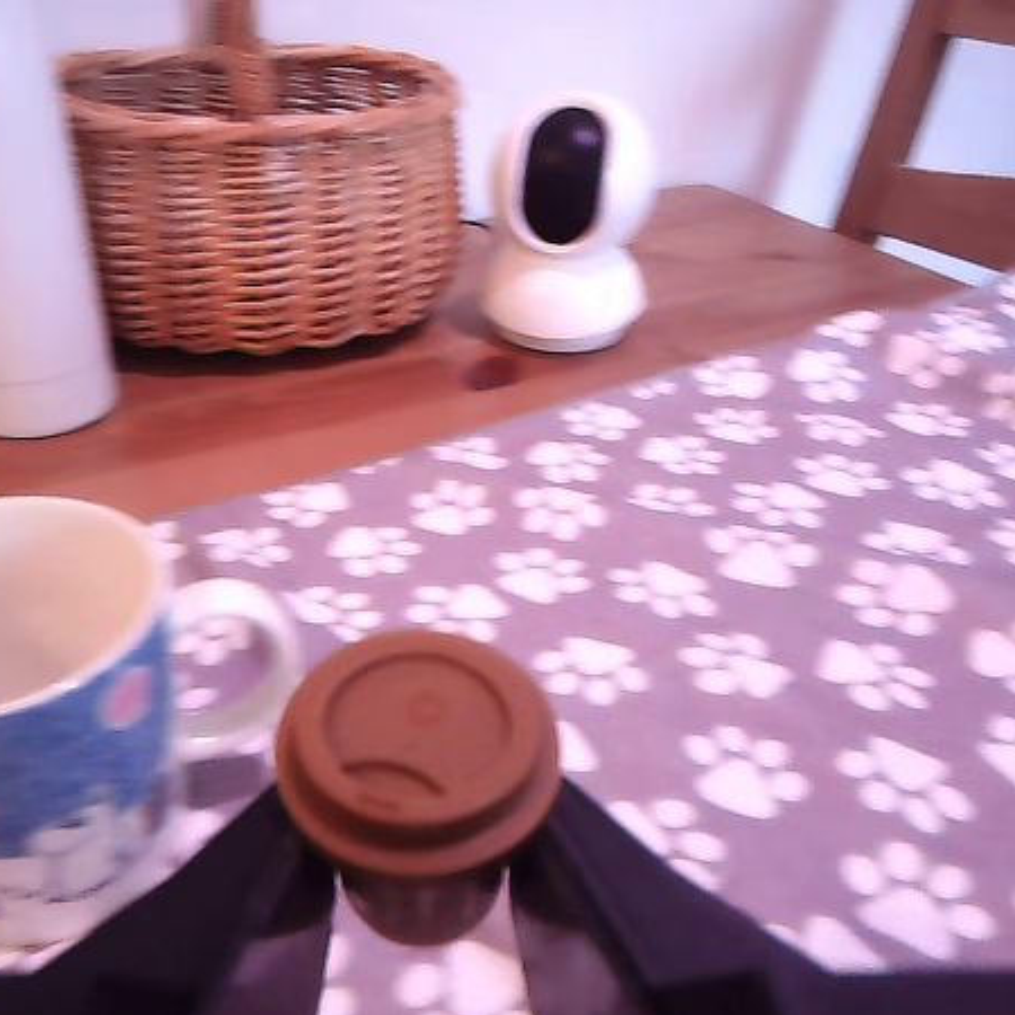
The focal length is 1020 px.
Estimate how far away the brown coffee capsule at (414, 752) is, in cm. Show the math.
Physical span: about 3.0 cm
Edge pixels: (340, 650), (500, 871)
Span in the image = sqrt((500 - 340)^2 + (871 - 650)^2) = 273 px
Distance = focal length * physical span / span in the image = 1020 * 3.0 / 273 = 11.2 cm
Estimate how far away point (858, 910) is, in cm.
24.9
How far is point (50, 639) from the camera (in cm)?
27.7
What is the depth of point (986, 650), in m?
0.323
